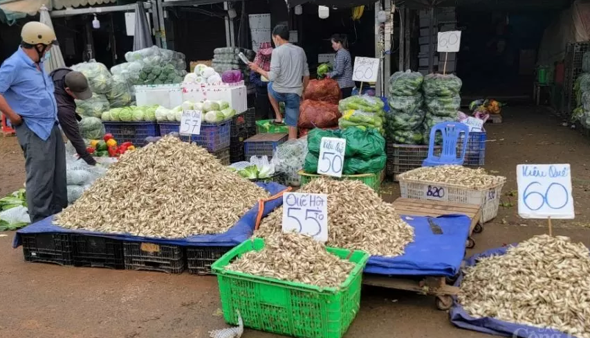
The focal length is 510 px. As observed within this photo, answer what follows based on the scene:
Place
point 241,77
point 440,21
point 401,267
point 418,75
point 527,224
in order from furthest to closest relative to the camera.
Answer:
point 440,21 > point 241,77 > point 418,75 > point 527,224 > point 401,267

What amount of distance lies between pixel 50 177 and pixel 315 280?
344 centimetres

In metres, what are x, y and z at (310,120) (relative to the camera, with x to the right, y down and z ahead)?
(0.25, -0.76, 8.03)

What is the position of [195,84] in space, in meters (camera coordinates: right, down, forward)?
(-1.58, -1.33, 7.99)

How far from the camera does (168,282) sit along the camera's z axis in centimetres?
432

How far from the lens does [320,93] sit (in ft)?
27.6

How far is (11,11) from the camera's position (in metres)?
11.2

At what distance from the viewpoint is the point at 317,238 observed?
3.76m

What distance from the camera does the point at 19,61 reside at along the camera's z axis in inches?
193

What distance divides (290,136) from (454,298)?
461 centimetres

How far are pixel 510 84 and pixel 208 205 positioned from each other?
15.9m

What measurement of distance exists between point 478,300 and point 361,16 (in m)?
10.5

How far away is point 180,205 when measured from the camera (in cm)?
461

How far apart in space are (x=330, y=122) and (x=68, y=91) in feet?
12.5

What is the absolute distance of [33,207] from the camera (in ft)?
17.2

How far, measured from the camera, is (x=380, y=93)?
29.6 feet

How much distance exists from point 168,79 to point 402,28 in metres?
4.89

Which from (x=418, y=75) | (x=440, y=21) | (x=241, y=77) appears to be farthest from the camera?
(x=440, y=21)

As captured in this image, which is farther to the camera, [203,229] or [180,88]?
[180,88]

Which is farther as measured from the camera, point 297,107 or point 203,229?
point 297,107

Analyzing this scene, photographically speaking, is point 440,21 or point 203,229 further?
point 440,21

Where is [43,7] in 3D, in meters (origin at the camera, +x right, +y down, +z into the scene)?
(-5.75, -3.69, 11.37)

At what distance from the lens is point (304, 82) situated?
329 inches
